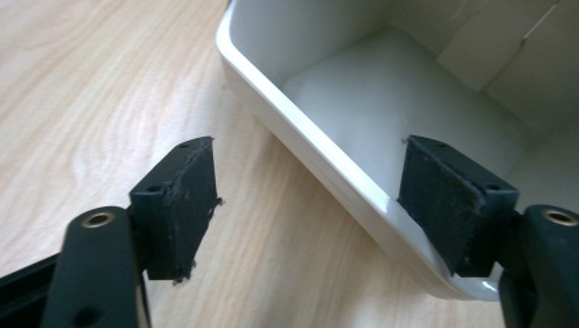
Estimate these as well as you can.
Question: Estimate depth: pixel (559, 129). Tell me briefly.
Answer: Along the camera's viewing axis, pixel (559, 129) is 7.3 inches out.

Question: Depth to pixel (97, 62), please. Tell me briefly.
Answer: By my estimate, pixel (97, 62) is 7.2 inches from the camera.

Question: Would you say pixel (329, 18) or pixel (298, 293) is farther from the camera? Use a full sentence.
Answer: Looking at pixel (329, 18) and pixel (298, 293), the one further back is pixel (329, 18).

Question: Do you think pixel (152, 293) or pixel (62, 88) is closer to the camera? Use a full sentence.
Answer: In the comparison between pixel (152, 293) and pixel (62, 88), the closer to the camera is pixel (152, 293).

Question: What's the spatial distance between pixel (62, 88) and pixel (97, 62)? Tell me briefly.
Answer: As the crow flies, pixel (62, 88) to pixel (97, 62) is 1.0 inches.

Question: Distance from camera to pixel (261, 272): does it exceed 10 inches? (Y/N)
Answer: N

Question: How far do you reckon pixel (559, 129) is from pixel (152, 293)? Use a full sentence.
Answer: The actual distance between pixel (559, 129) and pixel (152, 293) is close to 9.8 inches.

